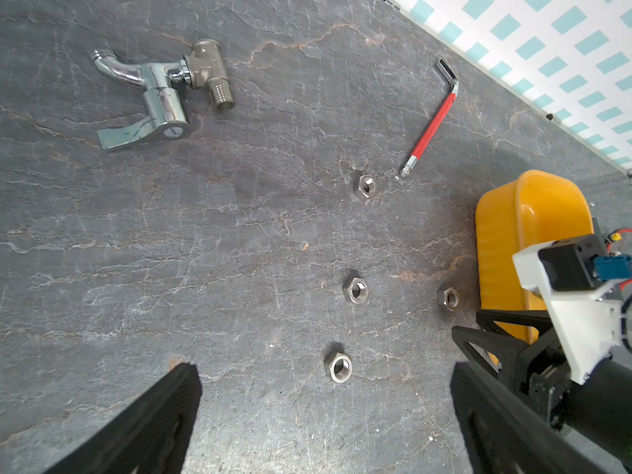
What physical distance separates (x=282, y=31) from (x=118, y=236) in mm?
253

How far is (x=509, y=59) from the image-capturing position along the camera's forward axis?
1.431 feet

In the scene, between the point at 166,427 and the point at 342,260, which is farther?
the point at 342,260

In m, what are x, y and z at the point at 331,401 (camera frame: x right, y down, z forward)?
(0.015, 0.147, 0.256)

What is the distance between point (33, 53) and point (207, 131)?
0.427ft

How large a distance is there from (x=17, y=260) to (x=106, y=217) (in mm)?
56

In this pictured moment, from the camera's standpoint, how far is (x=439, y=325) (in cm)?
31.7

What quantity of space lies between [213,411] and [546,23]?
62.1 centimetres

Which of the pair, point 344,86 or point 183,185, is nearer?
point 183,185

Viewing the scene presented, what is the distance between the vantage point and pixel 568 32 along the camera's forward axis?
1.253 ft

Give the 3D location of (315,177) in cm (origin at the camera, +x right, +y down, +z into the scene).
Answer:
(-0.1, -5.9, 28.0)

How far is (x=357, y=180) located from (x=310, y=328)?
0.154m

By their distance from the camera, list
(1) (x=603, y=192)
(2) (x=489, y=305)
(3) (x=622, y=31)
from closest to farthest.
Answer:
(2) (x=489, y=305), (3) (x=622, y=31), (1) (x=603, y=192)

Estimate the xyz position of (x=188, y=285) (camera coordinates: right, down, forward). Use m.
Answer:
(-0.106, 0.037, 0.223)

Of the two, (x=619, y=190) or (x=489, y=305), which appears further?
(x=619, y=190)

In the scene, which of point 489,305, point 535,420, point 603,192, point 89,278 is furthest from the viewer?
point 603,192

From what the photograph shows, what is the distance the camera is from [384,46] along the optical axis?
34.0 centimetres

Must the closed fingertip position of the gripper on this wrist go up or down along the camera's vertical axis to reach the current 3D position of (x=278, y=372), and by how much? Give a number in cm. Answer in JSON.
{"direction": "down", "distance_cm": 6.5}

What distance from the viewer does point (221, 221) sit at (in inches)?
9.40

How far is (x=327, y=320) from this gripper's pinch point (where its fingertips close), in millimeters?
171

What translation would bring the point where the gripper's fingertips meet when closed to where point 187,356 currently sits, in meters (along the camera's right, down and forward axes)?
(-0.105, 0.041, 0.120)

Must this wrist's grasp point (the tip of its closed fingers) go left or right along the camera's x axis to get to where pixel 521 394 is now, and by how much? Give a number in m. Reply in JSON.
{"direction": "right", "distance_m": 0.158}

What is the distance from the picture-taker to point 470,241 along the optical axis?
13.97 inches

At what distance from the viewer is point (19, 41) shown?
20.1cm

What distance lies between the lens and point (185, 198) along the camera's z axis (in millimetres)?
230

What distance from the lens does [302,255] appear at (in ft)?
0.866

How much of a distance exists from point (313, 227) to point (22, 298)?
22.2 cm
